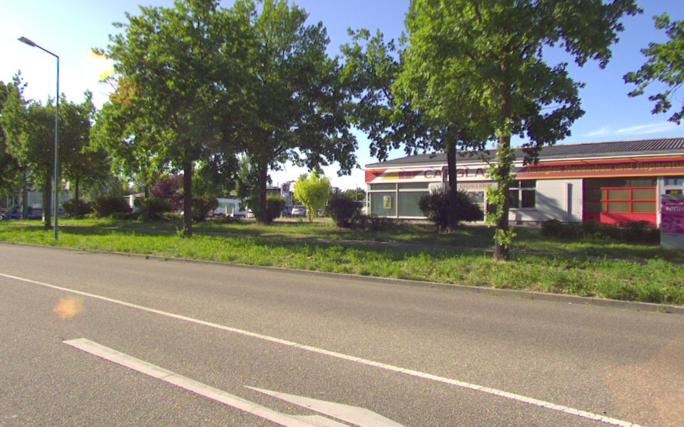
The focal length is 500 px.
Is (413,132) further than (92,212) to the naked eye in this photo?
No

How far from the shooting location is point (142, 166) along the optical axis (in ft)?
64.9

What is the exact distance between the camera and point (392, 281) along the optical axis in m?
11.2

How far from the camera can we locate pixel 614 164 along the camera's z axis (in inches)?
1110

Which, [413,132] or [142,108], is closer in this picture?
[142,108]

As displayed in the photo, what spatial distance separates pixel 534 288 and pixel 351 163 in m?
20.6

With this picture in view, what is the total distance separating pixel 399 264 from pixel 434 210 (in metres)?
10.5

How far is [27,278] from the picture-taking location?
10727mm

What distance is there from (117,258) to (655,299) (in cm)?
1530

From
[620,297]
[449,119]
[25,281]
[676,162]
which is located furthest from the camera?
[676,162]

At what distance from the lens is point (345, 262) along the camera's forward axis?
13.3 metres

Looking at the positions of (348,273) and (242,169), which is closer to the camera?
(348,273)

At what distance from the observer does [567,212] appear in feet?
97.3

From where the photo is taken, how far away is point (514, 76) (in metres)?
10.7

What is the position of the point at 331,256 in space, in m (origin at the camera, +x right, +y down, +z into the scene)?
(-0.30, 1.13, 13.59)

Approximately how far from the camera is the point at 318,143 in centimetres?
2502

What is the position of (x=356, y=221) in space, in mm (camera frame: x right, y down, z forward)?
(730, 429, 26346)

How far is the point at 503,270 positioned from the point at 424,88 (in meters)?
4.93

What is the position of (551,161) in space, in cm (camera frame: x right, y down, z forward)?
(1225, -298, 3000)

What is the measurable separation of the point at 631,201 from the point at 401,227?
13.5 meters

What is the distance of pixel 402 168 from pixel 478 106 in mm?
22488

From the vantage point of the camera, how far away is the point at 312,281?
11531 mm

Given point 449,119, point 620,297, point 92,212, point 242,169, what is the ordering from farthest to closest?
point 92,212 → point 242,169 → point 449,119 → point 620,297
